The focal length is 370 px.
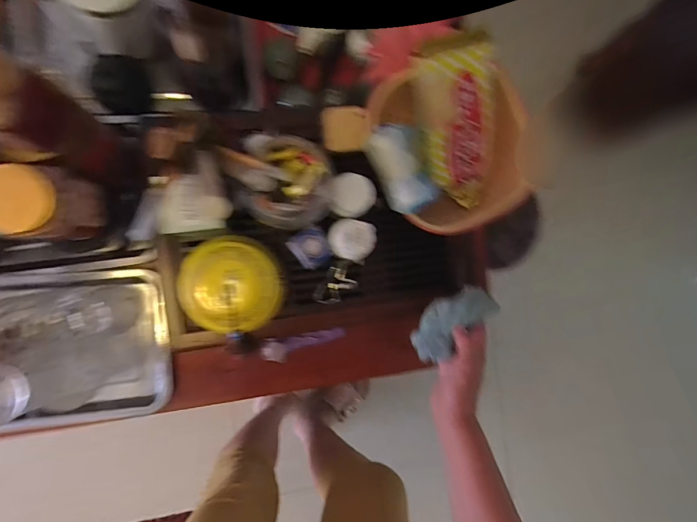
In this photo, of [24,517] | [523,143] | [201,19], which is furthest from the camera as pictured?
[523,143]

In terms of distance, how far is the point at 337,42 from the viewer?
0.55m

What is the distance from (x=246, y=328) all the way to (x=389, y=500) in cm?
39.6

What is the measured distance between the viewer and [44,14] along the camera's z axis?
524 mm

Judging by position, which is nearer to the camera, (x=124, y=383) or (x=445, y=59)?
(x=445, y=59)

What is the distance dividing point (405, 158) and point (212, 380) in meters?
0.43

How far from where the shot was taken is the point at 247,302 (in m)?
0.43

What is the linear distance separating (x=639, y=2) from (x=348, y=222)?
3.895 feet

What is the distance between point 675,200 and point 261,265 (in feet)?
3.71

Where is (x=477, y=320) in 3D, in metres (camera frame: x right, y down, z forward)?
(0.163, 0.074, 0.465)

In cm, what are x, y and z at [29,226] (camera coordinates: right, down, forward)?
(-28.3, -3.1, 32.7)

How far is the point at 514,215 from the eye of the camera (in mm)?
876

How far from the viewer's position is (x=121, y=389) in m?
0.54

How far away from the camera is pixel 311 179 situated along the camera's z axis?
33.6cm

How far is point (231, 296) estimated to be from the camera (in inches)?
16.71

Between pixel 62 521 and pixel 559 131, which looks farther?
pixel 559 131

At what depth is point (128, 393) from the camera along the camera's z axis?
21.45 inches

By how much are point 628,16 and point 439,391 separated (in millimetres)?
1248

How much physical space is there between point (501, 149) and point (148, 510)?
4.147 feet

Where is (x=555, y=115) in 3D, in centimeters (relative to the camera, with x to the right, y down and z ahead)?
(66.8, -47.2, 119.4)

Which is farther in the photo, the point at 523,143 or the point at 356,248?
the point at 523,143

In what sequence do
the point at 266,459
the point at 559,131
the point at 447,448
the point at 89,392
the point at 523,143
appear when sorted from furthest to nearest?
the point at 523,143 > the point at 559,131 > the point at 266,459 > the point at 89,392 > the point at 447,448

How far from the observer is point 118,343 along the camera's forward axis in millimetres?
540
